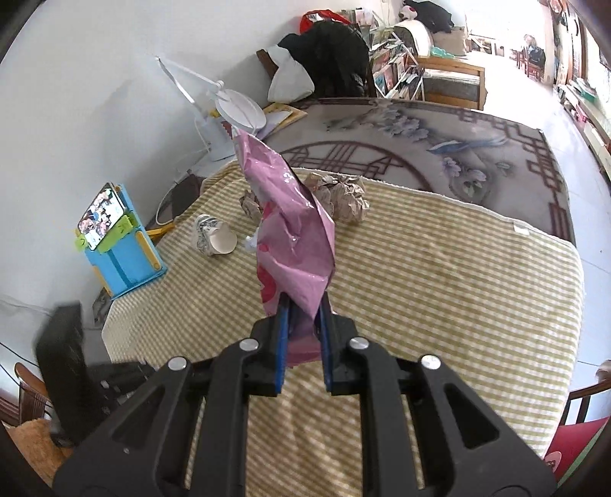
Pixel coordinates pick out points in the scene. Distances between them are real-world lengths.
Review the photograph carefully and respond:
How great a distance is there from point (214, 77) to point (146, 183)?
382mm

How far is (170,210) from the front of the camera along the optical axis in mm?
521

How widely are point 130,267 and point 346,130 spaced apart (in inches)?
21.62

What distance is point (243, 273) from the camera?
32.9cm

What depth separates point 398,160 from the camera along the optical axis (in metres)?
0.367

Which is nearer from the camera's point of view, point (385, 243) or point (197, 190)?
point (385, 243)

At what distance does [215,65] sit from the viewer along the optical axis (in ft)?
1.803

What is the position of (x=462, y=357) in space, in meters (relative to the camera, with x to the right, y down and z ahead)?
(0.159, 0.119, 0.175)

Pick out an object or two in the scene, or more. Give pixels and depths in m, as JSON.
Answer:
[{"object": "pink bag", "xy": [294, 236], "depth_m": 0.111}, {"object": "blue phone stand", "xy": [122, 248], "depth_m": 0.364}, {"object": "cup", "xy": [214, 239], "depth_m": 0.338}, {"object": "cloth", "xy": [439, 267], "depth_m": 0.240}]

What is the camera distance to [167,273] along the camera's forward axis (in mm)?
377

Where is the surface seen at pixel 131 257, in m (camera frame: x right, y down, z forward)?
(-0.339, 0.034, 0.372)

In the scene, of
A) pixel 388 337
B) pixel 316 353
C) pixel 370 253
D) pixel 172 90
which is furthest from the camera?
pixel 172 90

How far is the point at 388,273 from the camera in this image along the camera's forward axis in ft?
0.853

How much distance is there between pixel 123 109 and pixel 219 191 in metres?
0.364

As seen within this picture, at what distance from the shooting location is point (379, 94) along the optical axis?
0.845 m

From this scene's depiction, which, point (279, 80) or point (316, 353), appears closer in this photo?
point (316, 353)

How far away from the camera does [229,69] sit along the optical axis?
1.942 ft

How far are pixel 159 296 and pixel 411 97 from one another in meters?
1.564
